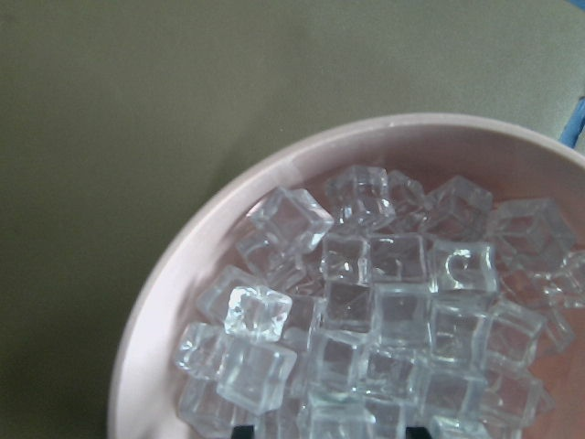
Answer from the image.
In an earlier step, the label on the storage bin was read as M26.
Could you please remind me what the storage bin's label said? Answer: It said M26.
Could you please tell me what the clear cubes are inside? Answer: They are in the pink bowl.
From the ice seen at (384, 302), how far is the surface at (286, 294)? Measure in centimeters. Use a full sentence. Answer: The ice seen at (384, 302) and the surface at (286, 294) sit about 4.0 cm from each other.
Seen from the camera, which is farther off, the surface at (286, 294) or the surface at (196, 239)? Use a full sentence. Answer: Measured from the camera, the farther of the surface at (286, 294) and the surface at (196, 239) is the surface at (286, 294).
What's the depth to the ice seen at (384, 302)? Measure in centimeters. Use a full sentence. Answer: The ice seen at (384, 302) appears at a camera distance of 17.4 cm.
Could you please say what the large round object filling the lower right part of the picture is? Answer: A bowl
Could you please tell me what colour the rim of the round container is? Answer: The rim is pale pink.
